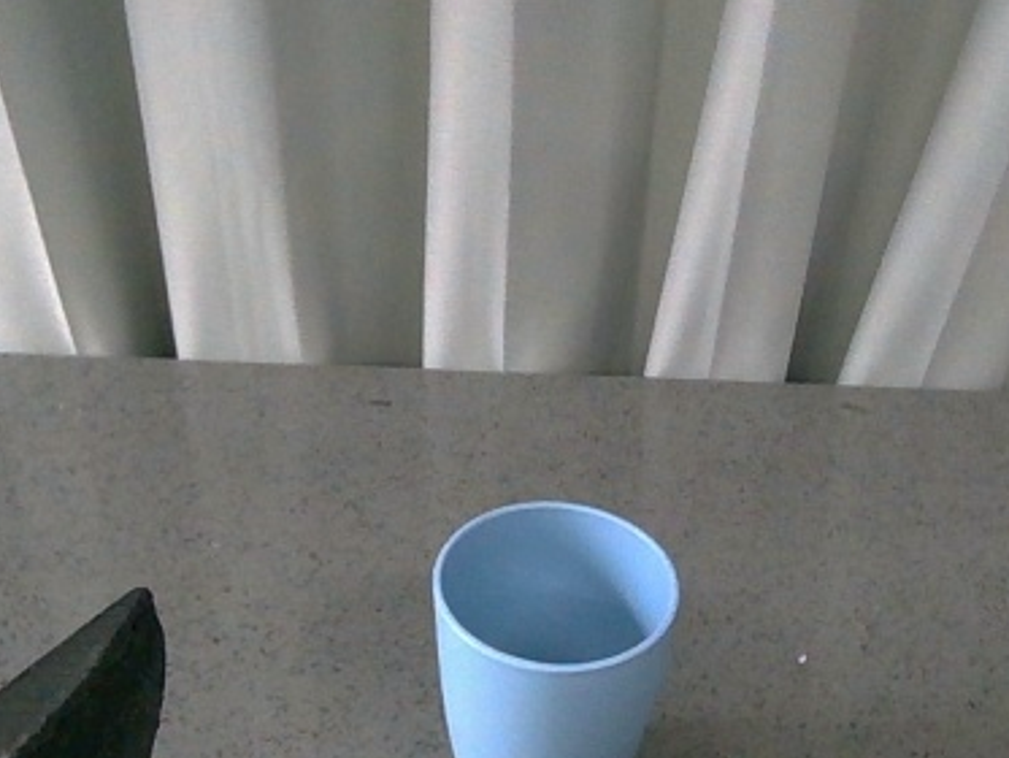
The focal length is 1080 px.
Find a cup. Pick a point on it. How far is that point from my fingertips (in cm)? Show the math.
Where the fingertips would meet: pixel (597, 631), depth ≈ 10.2 cm
Cup: pixel (553, 596), depth ≈ 39.5 cm
Ahead = object depth - fingertip depth = 39.5 - 10.2 = 29.3 cm
Right of the fingertips ≈ 0.9 cm
Down from the fingertips ≈ 4.9 cm
Total distance = sqrt(ahead^2 + right^2 + down^2) = sqrt(29.3^2 + 0.9^2 + 4.9^2) = 29.7 cm
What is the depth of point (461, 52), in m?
0.548
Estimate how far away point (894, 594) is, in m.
0.502
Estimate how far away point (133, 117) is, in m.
0.614
